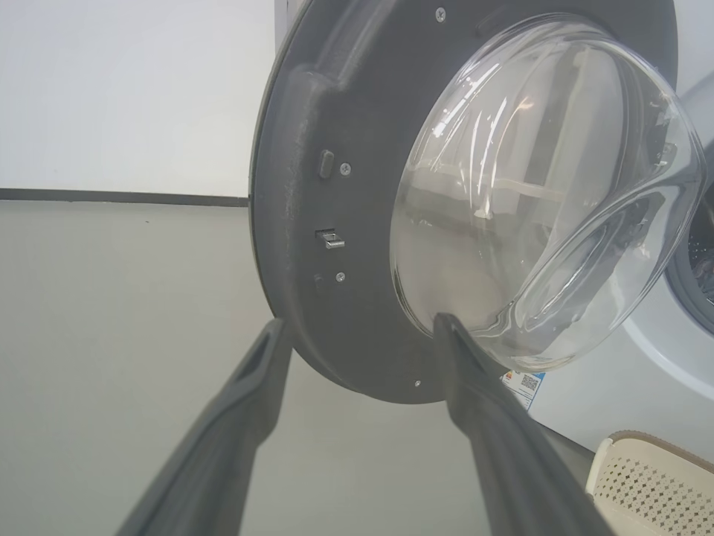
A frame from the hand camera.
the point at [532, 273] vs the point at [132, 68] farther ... the point at [132, 68]
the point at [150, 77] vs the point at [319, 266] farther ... the point at [150, 77]
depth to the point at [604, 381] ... 0.54m
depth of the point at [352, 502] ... 0.52m
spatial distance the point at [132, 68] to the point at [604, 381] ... 1.57m
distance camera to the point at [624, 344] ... 0.51m
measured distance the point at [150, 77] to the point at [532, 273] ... 1.43m
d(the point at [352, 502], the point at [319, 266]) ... 0.44m
